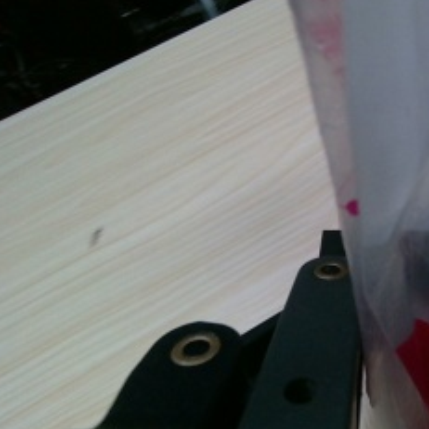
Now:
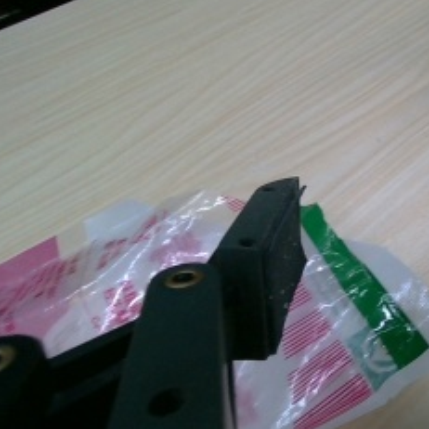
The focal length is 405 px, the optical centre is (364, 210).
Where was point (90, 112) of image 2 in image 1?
[255, 128]
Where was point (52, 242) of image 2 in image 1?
hidden
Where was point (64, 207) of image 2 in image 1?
[242, 223]
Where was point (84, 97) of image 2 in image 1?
[248, 113]
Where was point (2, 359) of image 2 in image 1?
on the gripper
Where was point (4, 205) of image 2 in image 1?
[190, 216]
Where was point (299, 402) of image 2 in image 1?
out of view
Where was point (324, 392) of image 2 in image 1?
out of view
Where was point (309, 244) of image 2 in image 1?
out of view
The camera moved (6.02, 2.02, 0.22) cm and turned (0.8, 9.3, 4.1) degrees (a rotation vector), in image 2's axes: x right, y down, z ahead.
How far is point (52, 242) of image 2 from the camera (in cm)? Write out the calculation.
In image 1: hidden, so can't triangulate
Depth by eye ≈ 18.7 cm
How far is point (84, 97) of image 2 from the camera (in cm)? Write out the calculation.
In image 1: (248, 113)
Lens distortion: small
Without the rotation = (248, 113) rotated by (-0.8, -9.3, -4.1) degrees = (166, 124)
Shift in x = 166 - 84 = 82 px
Pixels from centre = 166 - 364 = -198 px
Depth = (focal length · move right - pixels from centre · move ahead) / shift = (405 · 6.02 - (-198) · 0.22) / 82 = (2438.1 - (-43.56)) / 82 = 2481.66 / 82 = 30.3 cm
